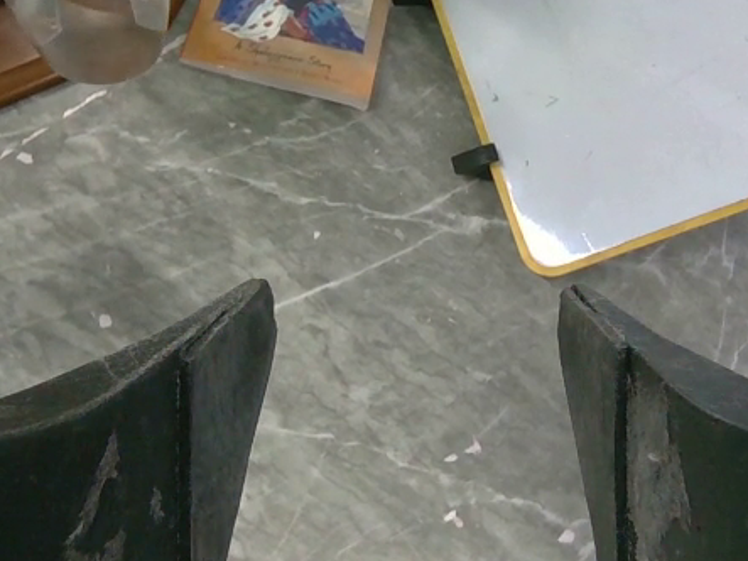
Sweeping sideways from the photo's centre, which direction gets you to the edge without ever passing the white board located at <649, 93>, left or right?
left
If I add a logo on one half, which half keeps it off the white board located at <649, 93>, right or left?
left
